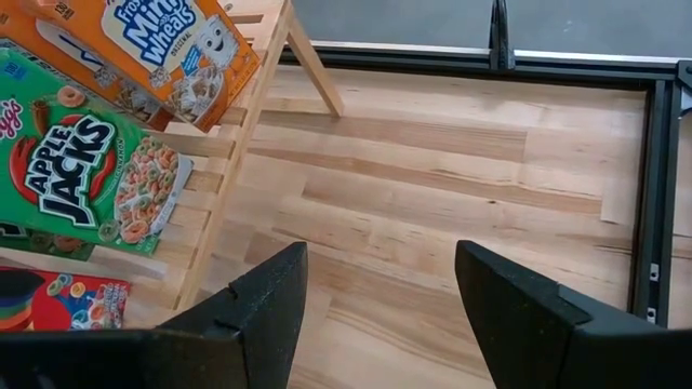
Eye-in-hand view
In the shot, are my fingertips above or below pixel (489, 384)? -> Above
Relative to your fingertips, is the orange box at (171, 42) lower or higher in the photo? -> Higher
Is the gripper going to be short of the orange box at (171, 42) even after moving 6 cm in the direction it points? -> Yes
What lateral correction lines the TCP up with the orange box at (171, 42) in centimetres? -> 12.1 cm left
